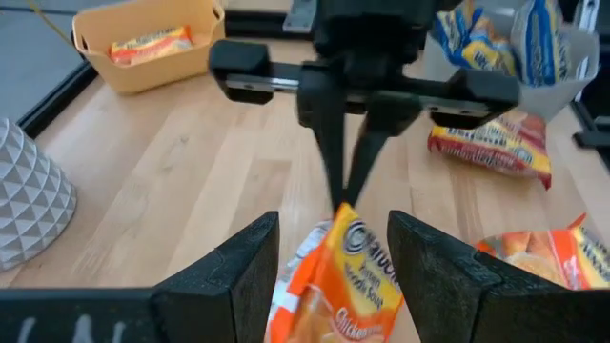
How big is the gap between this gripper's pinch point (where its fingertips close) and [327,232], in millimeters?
75

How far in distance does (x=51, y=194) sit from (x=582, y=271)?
48.2 centimetres

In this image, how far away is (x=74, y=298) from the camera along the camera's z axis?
34mm

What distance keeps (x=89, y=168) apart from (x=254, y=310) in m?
0.394

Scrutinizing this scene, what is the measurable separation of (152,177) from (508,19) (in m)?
0.516

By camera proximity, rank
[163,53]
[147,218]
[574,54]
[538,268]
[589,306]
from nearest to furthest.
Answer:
[589,306], [538,268], [147,218], [574,54], [163,53]

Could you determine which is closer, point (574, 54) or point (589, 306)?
point (589, 306)

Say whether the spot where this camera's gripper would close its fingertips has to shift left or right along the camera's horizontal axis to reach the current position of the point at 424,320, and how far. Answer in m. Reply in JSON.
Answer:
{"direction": "right", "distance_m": 0.021}

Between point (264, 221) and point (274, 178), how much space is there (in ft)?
0.874

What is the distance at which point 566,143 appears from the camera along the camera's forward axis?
389mm

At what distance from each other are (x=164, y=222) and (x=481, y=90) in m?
0.308

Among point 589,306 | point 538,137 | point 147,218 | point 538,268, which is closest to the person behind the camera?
point 589,306

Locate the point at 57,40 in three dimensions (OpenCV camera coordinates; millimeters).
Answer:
(-1872, -1004, 2288)

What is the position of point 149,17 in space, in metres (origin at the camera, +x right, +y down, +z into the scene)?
(-0.262, -0.259, 0.505)

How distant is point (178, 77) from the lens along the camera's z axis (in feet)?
1.567

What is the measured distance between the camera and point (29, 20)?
249.0cm

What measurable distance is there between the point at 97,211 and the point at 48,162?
2.63 inches

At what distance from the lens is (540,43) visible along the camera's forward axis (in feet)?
1.183

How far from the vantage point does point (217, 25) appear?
1.494 ft

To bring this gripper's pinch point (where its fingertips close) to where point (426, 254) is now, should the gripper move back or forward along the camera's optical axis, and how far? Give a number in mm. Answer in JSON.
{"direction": "back", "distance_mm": 32}

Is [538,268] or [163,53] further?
[163,53]

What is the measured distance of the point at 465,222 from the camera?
0.319 metres

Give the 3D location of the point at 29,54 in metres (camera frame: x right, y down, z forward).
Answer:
(-1.976, -0.850, 2.170)

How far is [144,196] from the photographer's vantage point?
0.346 meters

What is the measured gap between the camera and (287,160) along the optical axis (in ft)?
1.236

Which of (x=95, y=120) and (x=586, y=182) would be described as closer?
(x=586, y=182)

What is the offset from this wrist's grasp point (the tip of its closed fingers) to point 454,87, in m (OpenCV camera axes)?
(0.077, -0.071, 0.072)
